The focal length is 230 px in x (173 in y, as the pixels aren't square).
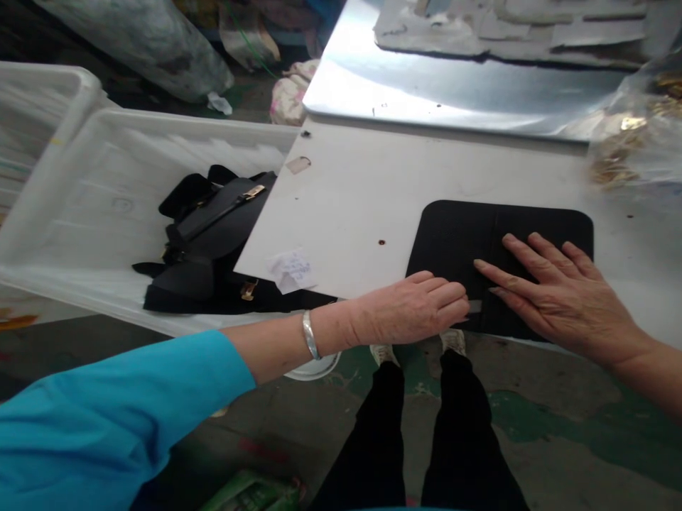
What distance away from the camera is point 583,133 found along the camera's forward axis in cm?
22.4

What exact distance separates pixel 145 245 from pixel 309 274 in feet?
2.12

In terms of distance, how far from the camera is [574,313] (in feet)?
0.55

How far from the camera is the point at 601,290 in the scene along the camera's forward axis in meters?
0.17

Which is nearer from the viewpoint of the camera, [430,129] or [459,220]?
[459,220]

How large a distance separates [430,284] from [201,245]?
0.42 meters

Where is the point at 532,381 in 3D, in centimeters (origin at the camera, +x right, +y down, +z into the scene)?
(77.2, 68.0, 78.8)

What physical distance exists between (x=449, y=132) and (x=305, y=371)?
469 millimetres

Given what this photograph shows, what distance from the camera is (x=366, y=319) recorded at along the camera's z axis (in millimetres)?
213

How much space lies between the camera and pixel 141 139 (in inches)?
23.93

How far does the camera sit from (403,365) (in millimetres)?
947

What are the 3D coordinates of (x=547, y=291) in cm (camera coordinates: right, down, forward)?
(19.3, 4.6, 18.2)

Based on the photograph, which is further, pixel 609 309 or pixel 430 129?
pixel 430 129

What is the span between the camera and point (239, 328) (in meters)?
0.21

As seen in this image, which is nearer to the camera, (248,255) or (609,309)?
(609,309)

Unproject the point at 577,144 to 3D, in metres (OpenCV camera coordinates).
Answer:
(0.279, -0.175, 0.228)

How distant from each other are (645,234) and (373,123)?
14.74 inches

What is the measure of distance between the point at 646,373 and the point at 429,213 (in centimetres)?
26.1

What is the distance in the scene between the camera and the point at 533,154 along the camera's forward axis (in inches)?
9.46

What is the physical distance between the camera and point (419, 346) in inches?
38.04

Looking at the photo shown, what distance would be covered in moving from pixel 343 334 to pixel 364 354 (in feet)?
3.05
